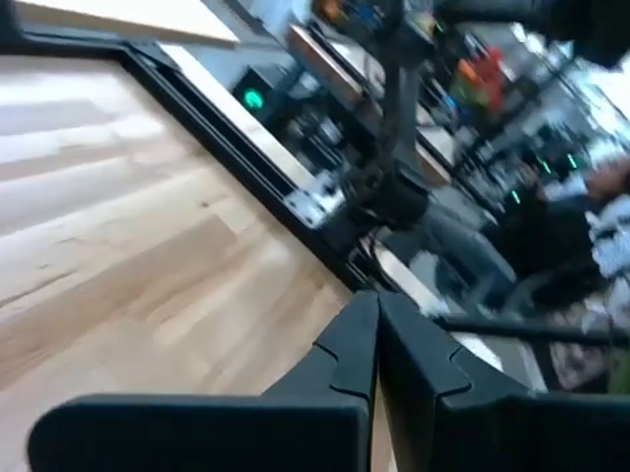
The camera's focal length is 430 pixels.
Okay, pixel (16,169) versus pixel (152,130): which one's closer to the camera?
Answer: pixel (16,169)
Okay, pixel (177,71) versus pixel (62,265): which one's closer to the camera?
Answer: pixel (62,265)
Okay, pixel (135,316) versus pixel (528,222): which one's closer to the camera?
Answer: pixel (135,316)
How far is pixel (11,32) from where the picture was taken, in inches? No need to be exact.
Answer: 17 in
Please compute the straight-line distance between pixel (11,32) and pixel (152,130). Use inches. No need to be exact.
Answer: 6 in
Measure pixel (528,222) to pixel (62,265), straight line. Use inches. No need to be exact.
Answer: 78 in
